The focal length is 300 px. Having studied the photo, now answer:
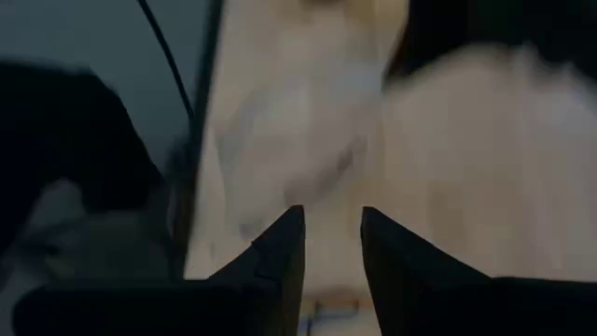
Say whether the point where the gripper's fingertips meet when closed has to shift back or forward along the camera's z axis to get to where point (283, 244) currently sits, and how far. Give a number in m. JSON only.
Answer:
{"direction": "back", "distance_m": 0.035}

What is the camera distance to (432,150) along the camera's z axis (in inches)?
13.53

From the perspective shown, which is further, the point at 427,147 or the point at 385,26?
the point at 385,26

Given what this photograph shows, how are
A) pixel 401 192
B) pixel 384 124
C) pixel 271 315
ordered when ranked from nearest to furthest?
pixel 271 315
pixel 401 192
pixel 384 124

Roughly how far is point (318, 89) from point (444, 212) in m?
0.200

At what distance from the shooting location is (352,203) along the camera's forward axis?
1.056ft

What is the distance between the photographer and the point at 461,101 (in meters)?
0.366

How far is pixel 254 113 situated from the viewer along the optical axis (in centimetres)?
35.8

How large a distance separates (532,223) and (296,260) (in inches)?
13.49

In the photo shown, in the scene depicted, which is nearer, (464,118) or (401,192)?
(401,192)

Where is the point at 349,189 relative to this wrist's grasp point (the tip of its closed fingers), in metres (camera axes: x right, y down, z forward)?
(0.042, 0.003, 0.218)

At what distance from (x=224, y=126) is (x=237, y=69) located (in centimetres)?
8.1

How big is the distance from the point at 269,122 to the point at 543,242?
0.318 m

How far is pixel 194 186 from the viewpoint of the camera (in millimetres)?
327

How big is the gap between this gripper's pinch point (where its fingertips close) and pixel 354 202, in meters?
0.219

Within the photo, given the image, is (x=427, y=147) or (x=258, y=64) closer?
(x=427, y=147)

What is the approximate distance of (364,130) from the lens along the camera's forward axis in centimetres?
35.2

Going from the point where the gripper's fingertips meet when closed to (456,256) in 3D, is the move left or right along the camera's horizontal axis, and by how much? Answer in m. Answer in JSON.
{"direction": "right", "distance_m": 0.147}

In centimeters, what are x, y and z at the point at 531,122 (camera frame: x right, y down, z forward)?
(27.5, -5.5, 35.7)

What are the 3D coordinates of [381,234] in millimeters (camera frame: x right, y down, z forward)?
(21, 17, 79)

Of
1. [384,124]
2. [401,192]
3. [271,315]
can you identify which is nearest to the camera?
[271,315]

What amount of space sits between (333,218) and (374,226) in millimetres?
234

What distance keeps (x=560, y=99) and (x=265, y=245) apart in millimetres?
453

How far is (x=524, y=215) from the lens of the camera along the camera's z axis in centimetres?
31.9

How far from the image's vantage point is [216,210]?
318 millimetres

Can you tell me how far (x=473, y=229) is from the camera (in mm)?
313

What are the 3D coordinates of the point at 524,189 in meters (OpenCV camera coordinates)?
(0.246, 0.023, 0.329)
